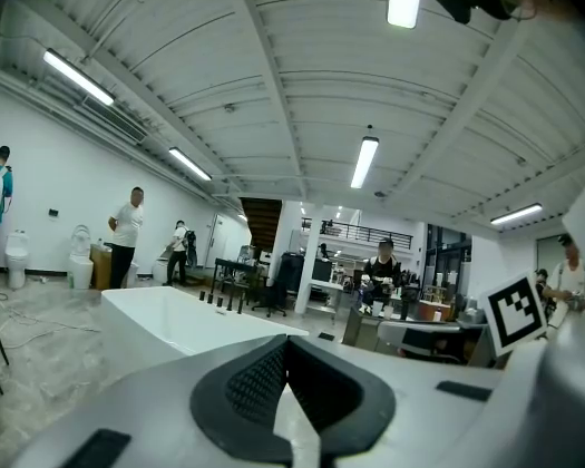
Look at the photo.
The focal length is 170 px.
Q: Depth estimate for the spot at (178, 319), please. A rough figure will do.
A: 1.3 m
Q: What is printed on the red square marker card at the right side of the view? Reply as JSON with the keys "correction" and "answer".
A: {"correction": "The marker card is not red; it is black and white.", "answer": "A blocky square pattern, like a fiducial marker"}
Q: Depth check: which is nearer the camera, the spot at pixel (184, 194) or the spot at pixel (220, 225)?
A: the spot at pixel (184, 194)
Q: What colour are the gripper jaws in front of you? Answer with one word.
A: Black
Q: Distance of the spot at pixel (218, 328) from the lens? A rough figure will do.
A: 1.2 m
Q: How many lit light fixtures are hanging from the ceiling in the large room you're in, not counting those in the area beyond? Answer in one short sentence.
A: There are five lit light fixtures on the ceiling.
